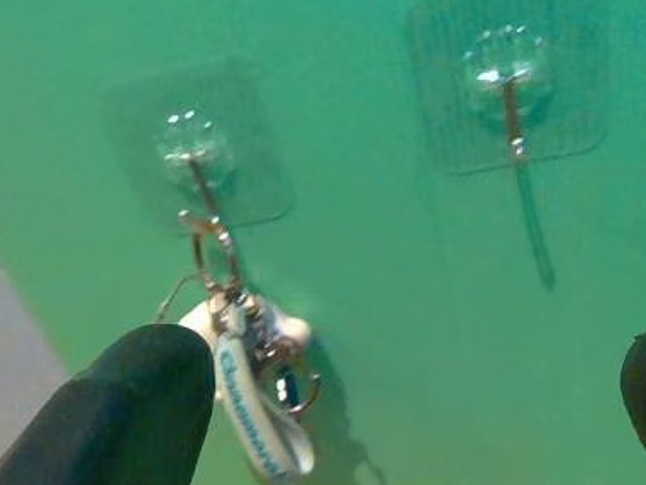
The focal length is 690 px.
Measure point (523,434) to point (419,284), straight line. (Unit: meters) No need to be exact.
0.08 m
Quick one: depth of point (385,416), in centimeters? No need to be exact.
26 cm
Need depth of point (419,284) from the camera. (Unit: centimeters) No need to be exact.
22 cm
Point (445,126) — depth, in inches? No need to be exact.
8 in
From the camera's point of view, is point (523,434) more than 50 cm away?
no
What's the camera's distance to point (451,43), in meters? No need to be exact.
0.18 m
